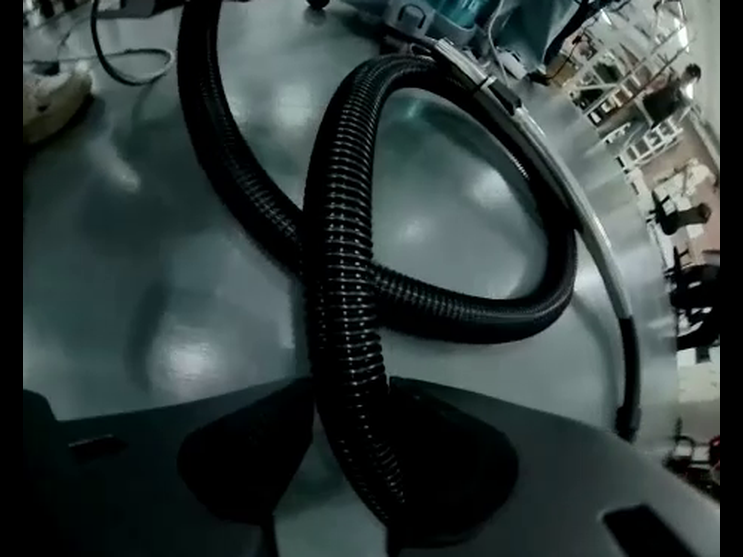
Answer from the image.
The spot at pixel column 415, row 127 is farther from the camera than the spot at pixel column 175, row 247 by 4.8 inches.
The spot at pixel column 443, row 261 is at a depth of 8.3 inches.
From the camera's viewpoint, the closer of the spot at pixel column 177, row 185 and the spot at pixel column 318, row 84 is the spot at pixel column 177, row 185.
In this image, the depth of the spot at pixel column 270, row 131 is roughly 7.4 inches.
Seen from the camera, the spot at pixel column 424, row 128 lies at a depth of 10.3 inches.
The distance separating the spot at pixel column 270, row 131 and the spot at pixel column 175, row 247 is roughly 5.7 inches.
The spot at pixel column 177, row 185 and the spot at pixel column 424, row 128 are 11.4 inches apart.
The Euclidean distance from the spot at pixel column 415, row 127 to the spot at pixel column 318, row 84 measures 5.4 inches.
